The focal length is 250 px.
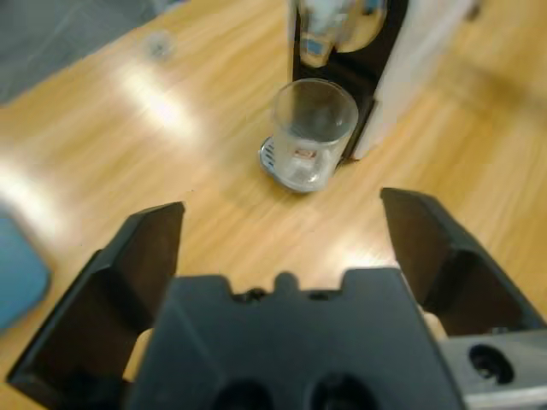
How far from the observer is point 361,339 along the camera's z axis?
45mm

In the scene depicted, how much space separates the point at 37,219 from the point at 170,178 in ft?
0.487

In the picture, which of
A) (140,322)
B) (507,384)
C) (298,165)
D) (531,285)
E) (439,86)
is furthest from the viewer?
(439,86)

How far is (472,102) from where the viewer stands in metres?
0.378

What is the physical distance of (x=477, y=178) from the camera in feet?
1.070

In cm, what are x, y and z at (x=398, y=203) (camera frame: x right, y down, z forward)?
(4.9, -0.7, 10.5)

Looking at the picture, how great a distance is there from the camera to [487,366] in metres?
0.049

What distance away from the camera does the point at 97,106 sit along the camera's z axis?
1.115 feet

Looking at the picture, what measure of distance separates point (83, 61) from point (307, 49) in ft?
1.240

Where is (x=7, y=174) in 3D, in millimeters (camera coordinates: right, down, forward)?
(-326, -56, 294)

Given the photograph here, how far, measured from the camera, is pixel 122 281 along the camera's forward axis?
0.248ft

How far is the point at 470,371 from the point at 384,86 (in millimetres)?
219

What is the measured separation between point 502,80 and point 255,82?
399 mm

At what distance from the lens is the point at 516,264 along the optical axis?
0.938ft

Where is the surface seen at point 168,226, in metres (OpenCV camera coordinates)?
(-0.046, 0.002, 0.106)

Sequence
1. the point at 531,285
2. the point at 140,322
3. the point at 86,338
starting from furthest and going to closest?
1. the point at 531,285
2. the point at 140,322
3. the point at 86,338

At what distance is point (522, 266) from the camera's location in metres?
0.285

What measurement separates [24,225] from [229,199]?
8.84 inches

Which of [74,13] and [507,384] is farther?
[74,13]

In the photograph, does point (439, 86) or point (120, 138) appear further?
point (439, 86)

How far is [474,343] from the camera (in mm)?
48

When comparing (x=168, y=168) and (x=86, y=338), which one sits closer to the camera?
(x=86, y=338)

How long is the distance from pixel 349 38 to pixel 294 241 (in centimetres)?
18.7
